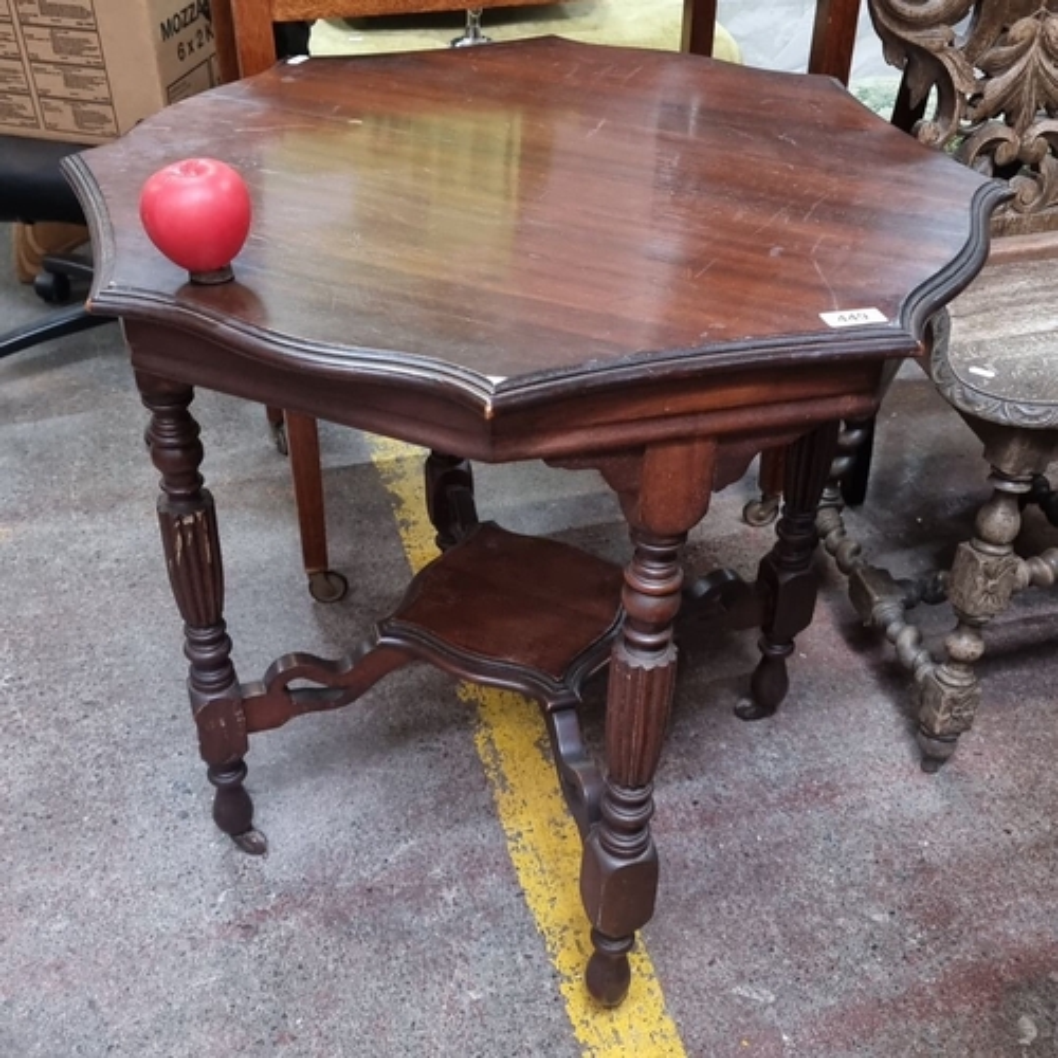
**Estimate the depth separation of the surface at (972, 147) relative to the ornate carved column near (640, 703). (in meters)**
0.49

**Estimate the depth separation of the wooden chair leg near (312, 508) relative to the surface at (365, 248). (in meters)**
0.70

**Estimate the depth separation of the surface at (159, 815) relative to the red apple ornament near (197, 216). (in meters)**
0.57

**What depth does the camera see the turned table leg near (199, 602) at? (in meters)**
1.90

